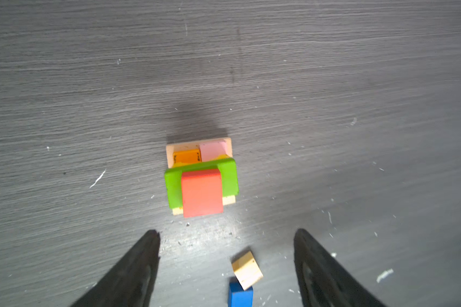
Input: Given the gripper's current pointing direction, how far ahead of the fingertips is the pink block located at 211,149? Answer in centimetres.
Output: Roughly 10.9 cm
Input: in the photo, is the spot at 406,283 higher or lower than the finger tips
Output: Lower
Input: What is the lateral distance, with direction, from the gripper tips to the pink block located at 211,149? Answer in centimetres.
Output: Left: 1.1 cm
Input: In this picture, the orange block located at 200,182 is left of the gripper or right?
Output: Left
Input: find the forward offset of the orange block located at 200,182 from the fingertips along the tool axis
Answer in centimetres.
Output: Roughly 4.8 cm
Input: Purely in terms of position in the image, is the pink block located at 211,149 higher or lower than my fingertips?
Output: Higher
